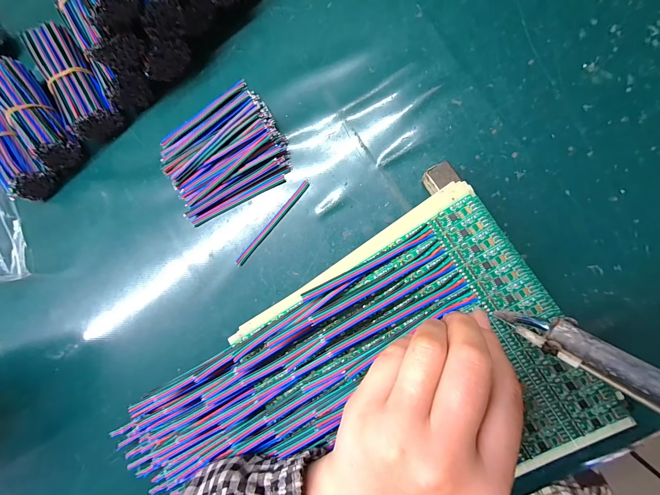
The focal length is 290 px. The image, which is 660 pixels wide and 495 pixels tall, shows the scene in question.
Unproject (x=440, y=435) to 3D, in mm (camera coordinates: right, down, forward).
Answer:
(45, 77, 119)

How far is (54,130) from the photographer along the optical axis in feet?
0.878

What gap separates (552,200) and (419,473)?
21.2 cm

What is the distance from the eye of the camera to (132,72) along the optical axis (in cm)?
25.5

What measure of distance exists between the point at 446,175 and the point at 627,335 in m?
0.174

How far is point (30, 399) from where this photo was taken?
30.7cm

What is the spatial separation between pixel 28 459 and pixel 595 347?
1.641ft

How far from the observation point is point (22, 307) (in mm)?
307

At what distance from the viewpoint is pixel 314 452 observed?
0.179 m

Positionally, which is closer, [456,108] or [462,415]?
[462,415]

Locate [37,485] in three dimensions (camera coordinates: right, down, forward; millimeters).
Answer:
(-301, 245, 302)

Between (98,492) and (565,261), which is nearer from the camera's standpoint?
(565,261)

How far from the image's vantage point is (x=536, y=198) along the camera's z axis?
22.5 centimetres

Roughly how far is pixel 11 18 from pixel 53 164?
0.200 meters

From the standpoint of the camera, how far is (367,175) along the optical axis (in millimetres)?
246

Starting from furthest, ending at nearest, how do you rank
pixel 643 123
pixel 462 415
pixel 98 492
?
pixel 98 492 → pixel 643 123 → pixel 462 415

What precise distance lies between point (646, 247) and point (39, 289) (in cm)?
53.7

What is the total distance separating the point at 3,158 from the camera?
0.885 feet

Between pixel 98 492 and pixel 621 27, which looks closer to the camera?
pixel 621 27

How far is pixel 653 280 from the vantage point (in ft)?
0.694

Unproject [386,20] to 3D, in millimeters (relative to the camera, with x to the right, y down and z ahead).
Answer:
(47, -189, 245)

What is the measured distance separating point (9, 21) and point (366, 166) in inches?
16.76

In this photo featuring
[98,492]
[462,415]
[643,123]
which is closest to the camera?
[462,415]
